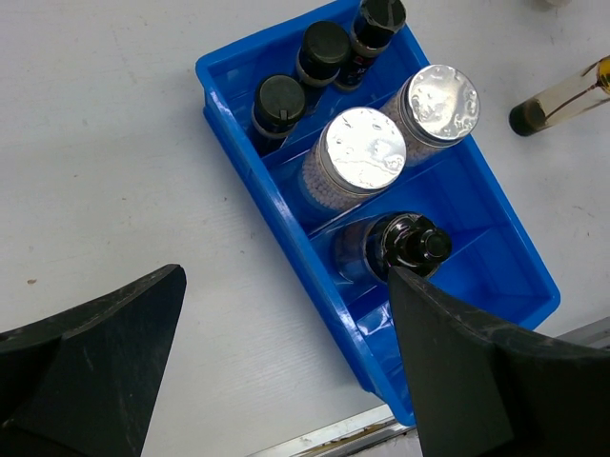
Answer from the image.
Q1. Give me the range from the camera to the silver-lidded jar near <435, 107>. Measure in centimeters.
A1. I'd say 25.9cm.

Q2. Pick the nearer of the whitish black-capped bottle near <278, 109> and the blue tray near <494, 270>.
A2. The whitish black-capped bottle, it seems.

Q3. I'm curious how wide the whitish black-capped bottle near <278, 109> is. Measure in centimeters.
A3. 3.8cm or so.

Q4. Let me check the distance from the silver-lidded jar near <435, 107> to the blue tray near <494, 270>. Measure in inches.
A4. They're about 8.6in apart.

